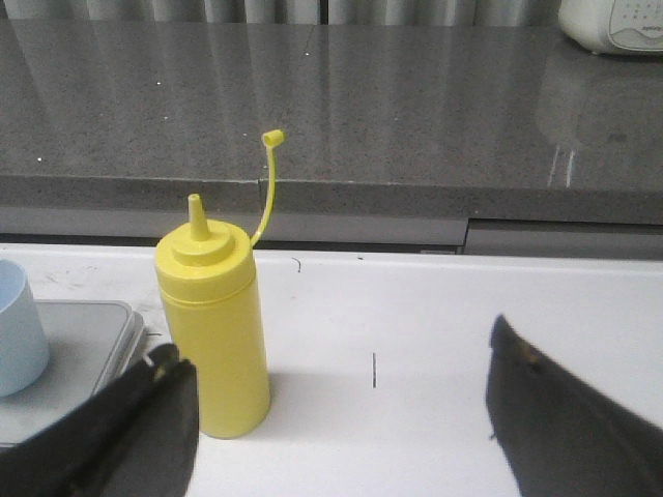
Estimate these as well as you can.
Input: Estimate how much forward motion is left before the fingertips draw level with the cup at pixel column 24, row 344.
Output: 21.0 cm forward.
Input: Checking alignment with the yellow bottle at pixel column 205, row 264: does the arm go left or right?
Output: Left, as far as I can tell.
Input: What's the lateral misalignment of the cup at pixel column 24, row 344 relative to the jaws?
Output: 21.6 cm left, approximately.
